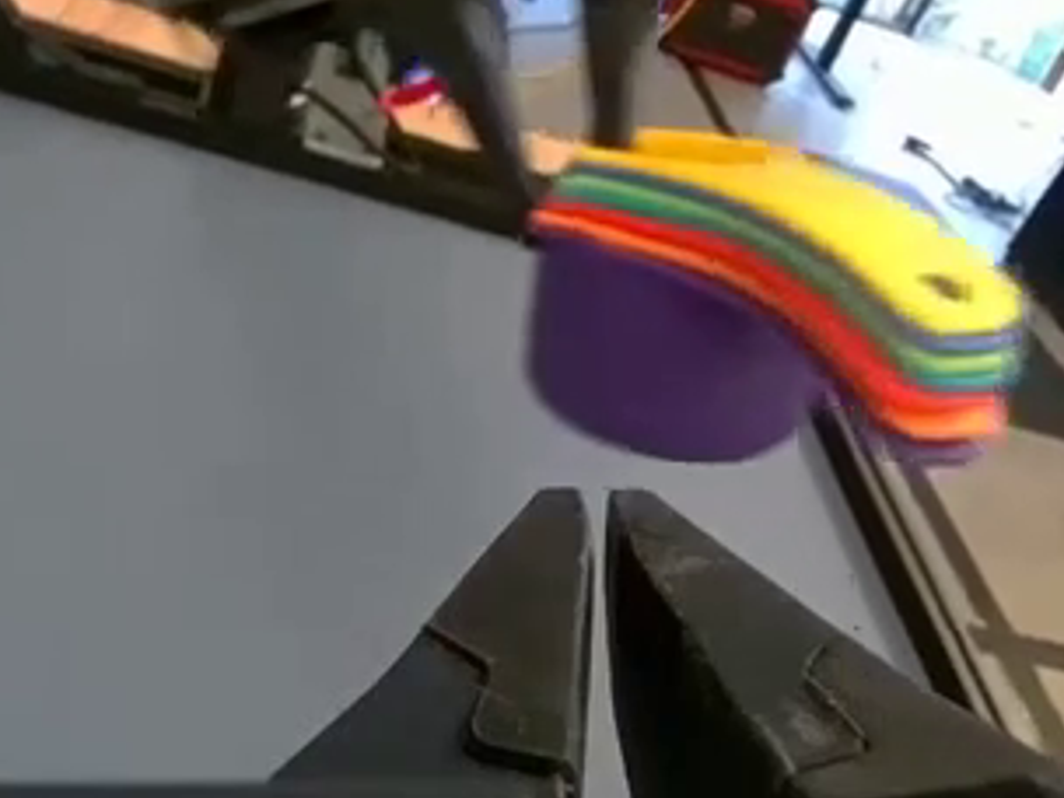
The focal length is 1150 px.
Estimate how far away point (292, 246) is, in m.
0.633
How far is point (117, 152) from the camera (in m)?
0.645
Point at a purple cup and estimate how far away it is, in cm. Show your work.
Pixel: (670, 365)
Edge pixels: (533, 321), (806, 408)
Size in pixels = √((806 - 533)² + (408 - 321)²) = 287 px
Physical size ≈ 7.3 cm
Depth = focal length · physical size / size in pixels = 1150 · 7.3 / 287 = 29.3 cm
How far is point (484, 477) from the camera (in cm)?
53.2
